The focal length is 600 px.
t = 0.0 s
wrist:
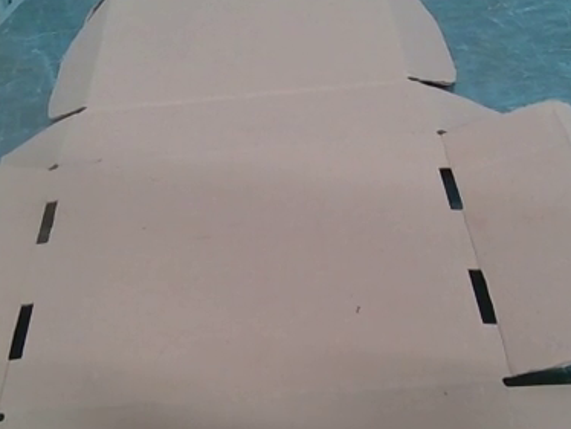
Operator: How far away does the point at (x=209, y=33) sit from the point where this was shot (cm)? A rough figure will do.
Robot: Approximately 30 centimeters.
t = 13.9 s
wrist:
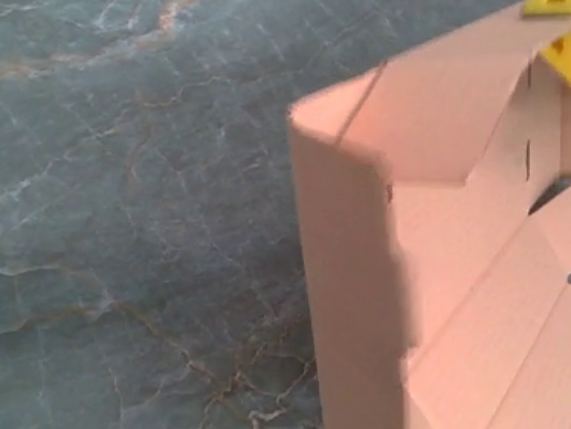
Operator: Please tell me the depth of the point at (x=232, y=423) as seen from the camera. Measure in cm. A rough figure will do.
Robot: Approximately 20 centimeters.
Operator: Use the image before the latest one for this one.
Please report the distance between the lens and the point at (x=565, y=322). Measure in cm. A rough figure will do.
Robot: Approximately 17 centimeters.
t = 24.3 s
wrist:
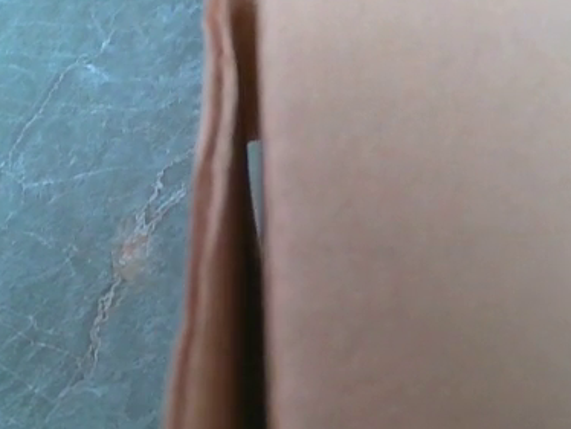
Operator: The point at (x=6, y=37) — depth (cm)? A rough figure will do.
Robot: Approximately 23 centimeters.
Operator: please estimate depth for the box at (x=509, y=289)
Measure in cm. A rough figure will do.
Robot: Approximately 6 centimeters.
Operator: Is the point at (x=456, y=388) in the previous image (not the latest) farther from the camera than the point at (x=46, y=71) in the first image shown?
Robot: No.
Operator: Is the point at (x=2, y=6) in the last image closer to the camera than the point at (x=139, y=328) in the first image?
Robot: No.
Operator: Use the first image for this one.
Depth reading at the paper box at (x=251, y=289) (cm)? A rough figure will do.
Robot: Approximately 19 centimeters.
